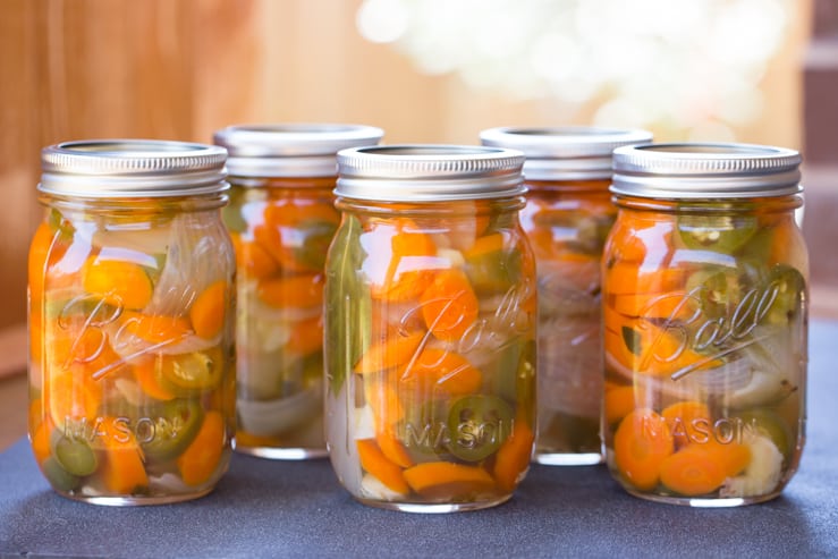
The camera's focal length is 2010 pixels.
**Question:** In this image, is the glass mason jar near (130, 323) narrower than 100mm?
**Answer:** Yes.

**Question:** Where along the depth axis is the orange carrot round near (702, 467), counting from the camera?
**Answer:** About 776mm.

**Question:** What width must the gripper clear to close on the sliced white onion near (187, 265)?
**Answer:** About 24mm.

